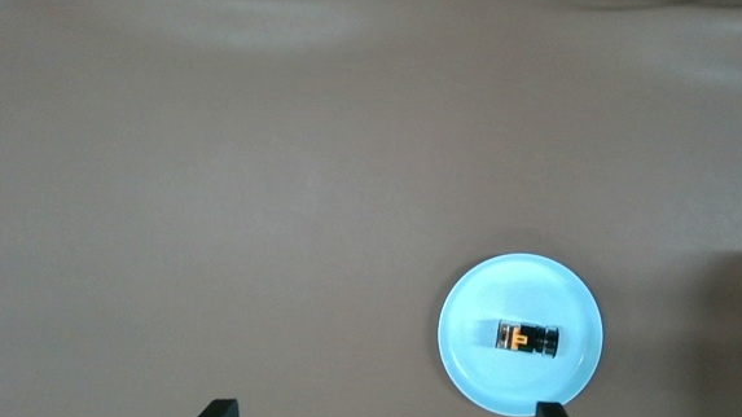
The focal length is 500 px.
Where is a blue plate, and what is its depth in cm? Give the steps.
Pixel: (513, 286)
Edges: (438, 335), (601, 335)
Size in pixels = 601 - 438 = 163 px
Actual size: about 18.6 cm
Distance from the camera = focal length * actual size / size in pixels = 500 * 18.6 / 163 = 57.1 cm
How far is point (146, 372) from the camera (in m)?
0.609
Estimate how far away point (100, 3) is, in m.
0.618
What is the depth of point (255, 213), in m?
0.605
